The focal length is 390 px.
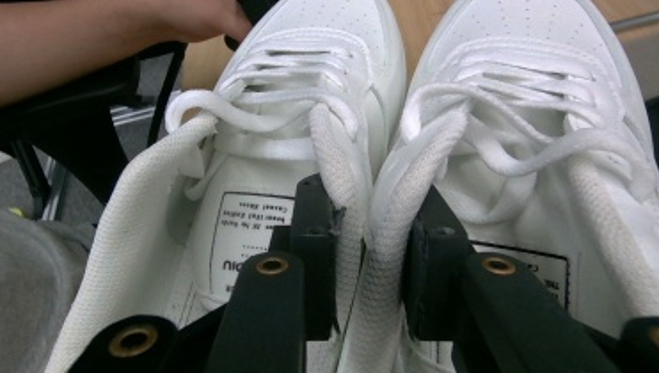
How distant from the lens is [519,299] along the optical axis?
0.207ft

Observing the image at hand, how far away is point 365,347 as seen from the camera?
91 mm

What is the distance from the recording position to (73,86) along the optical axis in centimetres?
38.3

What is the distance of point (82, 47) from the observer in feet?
1.154

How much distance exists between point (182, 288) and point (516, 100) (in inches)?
5.37

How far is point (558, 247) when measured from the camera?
11.1 centimetres

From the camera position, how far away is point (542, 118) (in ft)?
0.398

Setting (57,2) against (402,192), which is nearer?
(402,192)

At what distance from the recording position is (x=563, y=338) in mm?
55

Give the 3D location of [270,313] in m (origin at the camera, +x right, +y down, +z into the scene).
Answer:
(-0.009, 0.020, 0.061)

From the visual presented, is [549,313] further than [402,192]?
No

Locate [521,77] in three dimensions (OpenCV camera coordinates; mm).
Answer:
(66, -37, 131)

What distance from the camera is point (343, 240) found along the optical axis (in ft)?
0.306

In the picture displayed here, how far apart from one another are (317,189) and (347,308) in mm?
31

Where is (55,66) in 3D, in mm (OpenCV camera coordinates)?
(-256, -112, 359)

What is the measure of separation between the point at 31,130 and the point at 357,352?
1.452 ft

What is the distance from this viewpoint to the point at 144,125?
136.4 cm

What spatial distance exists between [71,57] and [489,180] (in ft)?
1.276

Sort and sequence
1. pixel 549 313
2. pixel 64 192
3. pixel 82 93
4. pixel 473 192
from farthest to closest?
pixel 64 192 → pixel 82 93 → pixel 473 192 → pixel 549 313

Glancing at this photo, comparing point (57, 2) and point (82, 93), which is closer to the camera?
point (57, 2)

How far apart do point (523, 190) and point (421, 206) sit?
4.7cm

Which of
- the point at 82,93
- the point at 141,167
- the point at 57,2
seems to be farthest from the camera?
the point at 82,93
